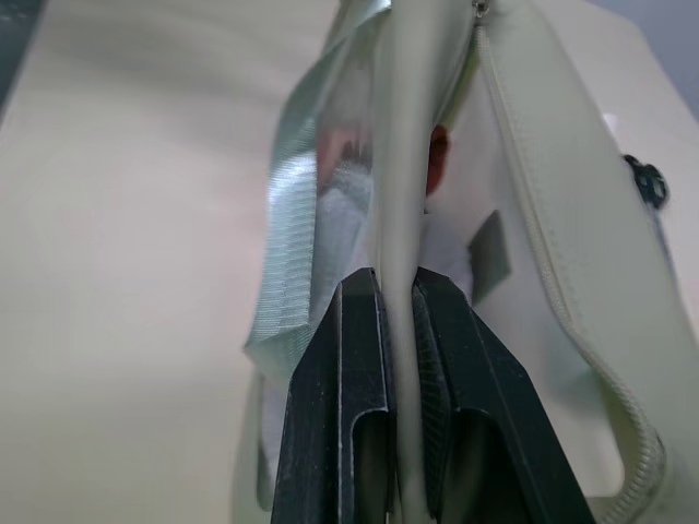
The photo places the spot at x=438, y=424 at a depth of six centimetres.
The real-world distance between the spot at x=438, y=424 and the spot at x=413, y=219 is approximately four centimetres.
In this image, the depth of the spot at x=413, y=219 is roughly eight centimetres.
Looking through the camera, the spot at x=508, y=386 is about six centimetres away.
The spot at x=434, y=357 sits six centimetres from the camera.
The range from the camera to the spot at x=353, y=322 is seven centimetres.
